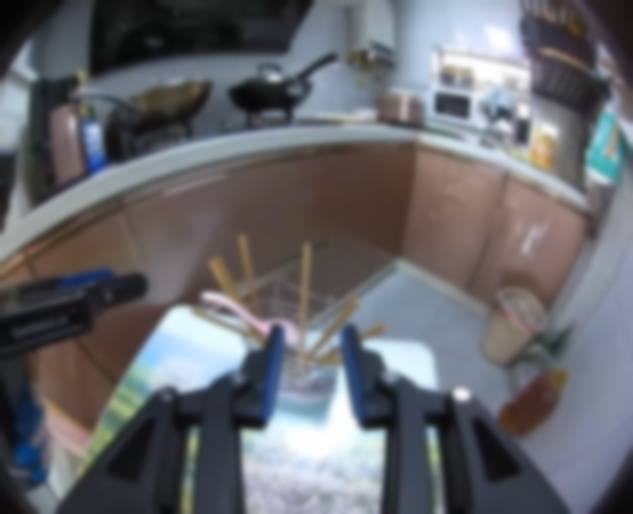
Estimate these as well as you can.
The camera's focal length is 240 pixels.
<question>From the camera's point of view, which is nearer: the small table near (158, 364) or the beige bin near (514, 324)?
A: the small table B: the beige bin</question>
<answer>A: the small table</answer>
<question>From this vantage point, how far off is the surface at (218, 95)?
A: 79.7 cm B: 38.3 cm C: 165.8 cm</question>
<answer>A: 79.7 cm</answer>
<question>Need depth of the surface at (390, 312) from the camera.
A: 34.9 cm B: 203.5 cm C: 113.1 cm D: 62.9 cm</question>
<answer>C: 113.1 cm</answer>
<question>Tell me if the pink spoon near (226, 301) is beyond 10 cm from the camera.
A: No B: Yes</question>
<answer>B: Yes</answer>
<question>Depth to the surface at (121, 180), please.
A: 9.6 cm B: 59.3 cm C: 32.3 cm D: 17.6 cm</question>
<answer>C: 32.3 cm</answer>
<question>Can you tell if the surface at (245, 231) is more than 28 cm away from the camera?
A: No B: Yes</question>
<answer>B: Yes</answer>
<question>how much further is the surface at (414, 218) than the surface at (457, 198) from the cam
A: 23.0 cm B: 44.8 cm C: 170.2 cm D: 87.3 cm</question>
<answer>A: 23.0 cm</answer>
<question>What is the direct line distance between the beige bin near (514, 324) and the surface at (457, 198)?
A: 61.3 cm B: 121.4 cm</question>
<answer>A: 61.3 cm</answer>
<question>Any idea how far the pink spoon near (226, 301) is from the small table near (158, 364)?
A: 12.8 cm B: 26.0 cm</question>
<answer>B: 26.0 cm</answer>
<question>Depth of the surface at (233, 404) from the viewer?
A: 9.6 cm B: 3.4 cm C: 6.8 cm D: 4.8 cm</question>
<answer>C: 6.8 cm</answer>
